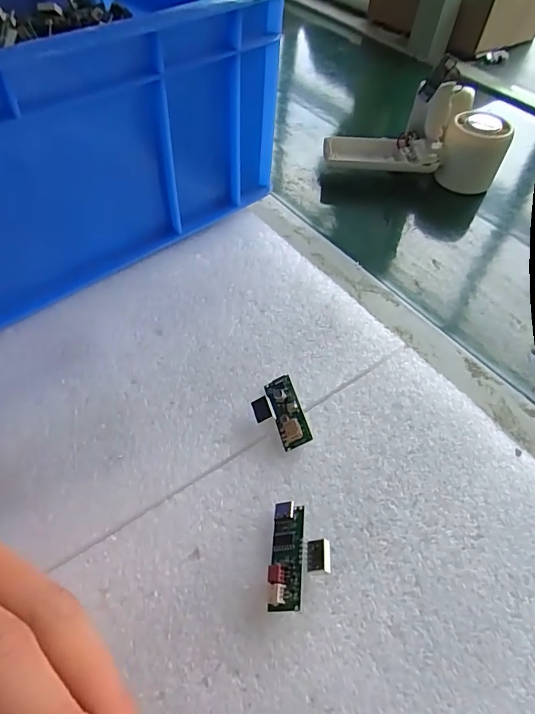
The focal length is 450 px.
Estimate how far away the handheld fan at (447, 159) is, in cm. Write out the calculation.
Opposite edges: (324, 138), (495, 174)
Actual span ≈ 16.0 cm
Span in the image = sqrt((495 - 324)^2 + (174 - 138)^2) = 175 px
Depth = focal length * actual span / span in the image = 450 * 16.0 / 175 = 41.1 cm
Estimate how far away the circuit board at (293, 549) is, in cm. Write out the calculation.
Opposite edges: (291, 501), (291, 612)
Actual span ≈ 4.3 cm
Span in the image = 612 - 501 = 111 px
Depth = focal length * actual span / span in the image = 450 * 4.3 / 111 = 17.4 cm
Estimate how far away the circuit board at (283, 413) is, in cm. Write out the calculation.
Opposite edges: (269, 383), (294, 449)
Actual span ≈ 3.4 cm
Span in the image = sqrt((294 - 269)^2 + (449 - 383)^2) = 71 px
Depth = focal length * actual span / span in the image = 450 * 3.4 / 71 = 21.5 cm
